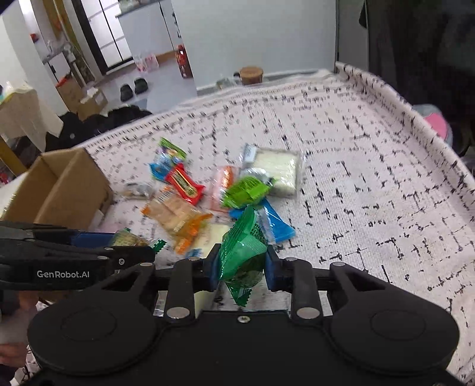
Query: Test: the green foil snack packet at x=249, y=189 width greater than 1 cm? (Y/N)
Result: Y
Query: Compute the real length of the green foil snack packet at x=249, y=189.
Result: 5.3 cm
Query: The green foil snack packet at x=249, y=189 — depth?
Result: 21.3 cm
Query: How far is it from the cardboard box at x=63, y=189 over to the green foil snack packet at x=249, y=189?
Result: 22.8 cm
